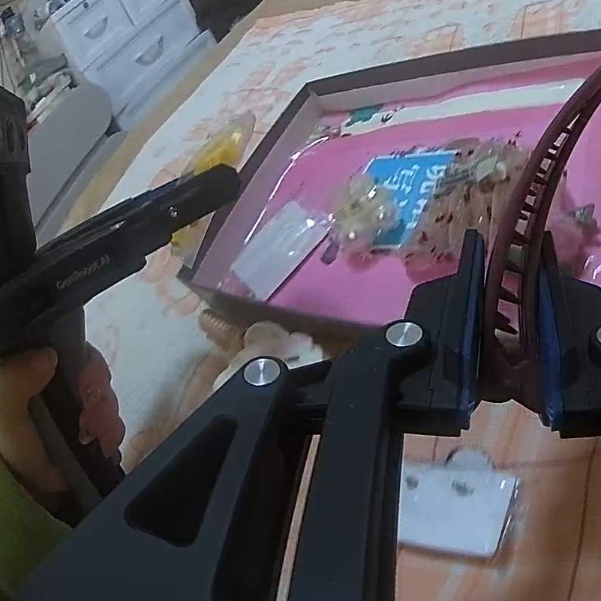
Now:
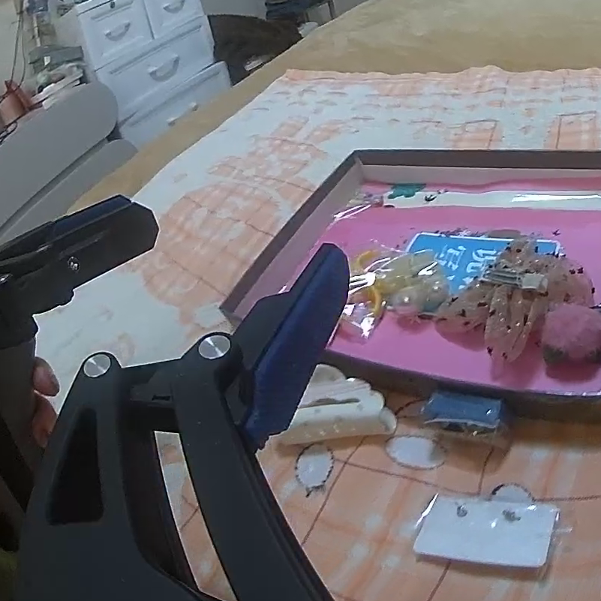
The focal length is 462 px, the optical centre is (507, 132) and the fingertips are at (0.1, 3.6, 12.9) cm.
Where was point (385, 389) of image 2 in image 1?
[327, 340]
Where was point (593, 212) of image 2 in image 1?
[561, 105]
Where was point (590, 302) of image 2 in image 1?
[560, 209]
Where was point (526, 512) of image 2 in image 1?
[479, 484]
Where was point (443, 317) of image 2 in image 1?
[410, 252]
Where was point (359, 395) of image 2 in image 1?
[301, 350]
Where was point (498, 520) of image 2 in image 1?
[448, 493]
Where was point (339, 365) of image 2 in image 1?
[281, 320]
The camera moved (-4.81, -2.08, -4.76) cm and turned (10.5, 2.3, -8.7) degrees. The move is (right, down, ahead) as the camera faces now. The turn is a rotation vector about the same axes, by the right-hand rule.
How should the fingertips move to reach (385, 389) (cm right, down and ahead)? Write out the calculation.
Same point in image 1: (327, 340)
Lens distortion: large, but it has little effect on this depth
Corrected for the turn = (327, 340) rotated by (-10.5, -2.3, 8.7) degrees = (245, 421)
Disparity in x = 245 − 385 = -140 px
Pixels from centre = 245 − 507 = -262 px
Depth = (focal length × move right − pixels from centre × move ahead) / disparity = (462 × (-4.81) − (-262) × (-4.76)) / (-140) = (-2222.22 − 1247.12) / (-140) = -3469.34 / (-140) = 24.8 cm
Right of the camera ≈ -7.6 cm
Down from the camera ≈ 16.1 cm
Offset = (right, down, depth) − fingertips = (-7.6, 16.1, 24.8) − (0.1, 3.6, 12.9) = (-7.7, 12.5, 11.9) cm
Is that point where the fingertips would close? no
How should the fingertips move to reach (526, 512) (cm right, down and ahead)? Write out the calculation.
Same point in image 1: (479, 484)
Lens distortion: too large to triangulate
Estimated depth ≈ 16.4 cm
Right of the camera ≈ 0.9 cm
Down from the camera ≈ 18.2 cm
Offset = (right, down, depth) − fingertips = (0.9, 18.2, 16.4) − (0.1, 3.6, 12.9) = (0.8, 14.6, 3.5) cm
Is that point where the fingertips would close? no
